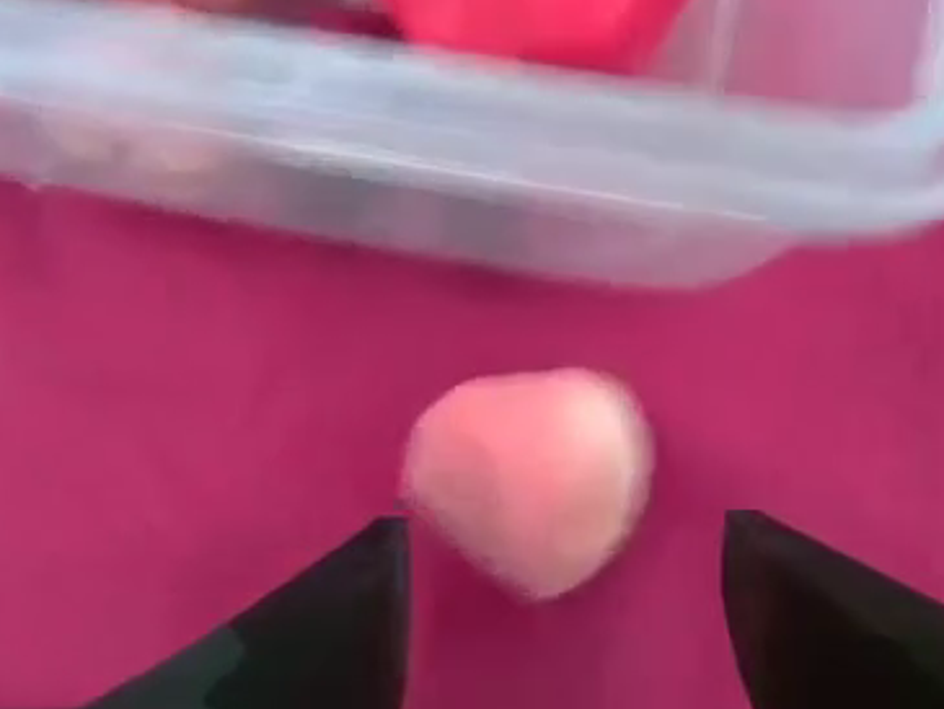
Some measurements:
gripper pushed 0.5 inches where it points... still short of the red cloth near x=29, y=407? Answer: Yes.
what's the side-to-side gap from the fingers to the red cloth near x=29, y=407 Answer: 3.3 inches left.
